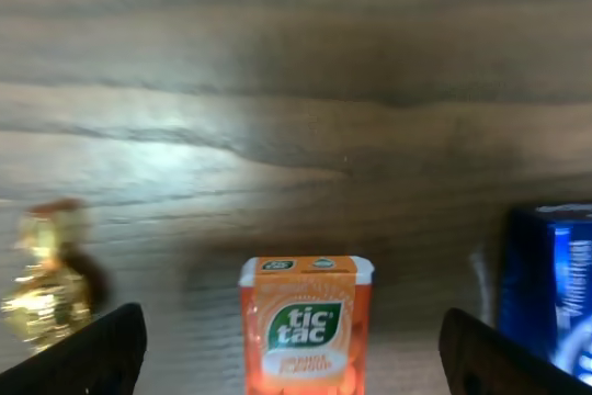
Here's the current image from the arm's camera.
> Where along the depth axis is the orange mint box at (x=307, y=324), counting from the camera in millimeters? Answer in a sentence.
Along the camera's viewing axis, the orange mint box at (x=307, y=324) is 95 mm out.
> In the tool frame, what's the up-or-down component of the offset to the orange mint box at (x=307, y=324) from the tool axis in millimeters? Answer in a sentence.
Measured in the wrist cam image, the orange mint box at (x=307, y=324)'s vertical distance from the end effector's aim line is 3 mm up.
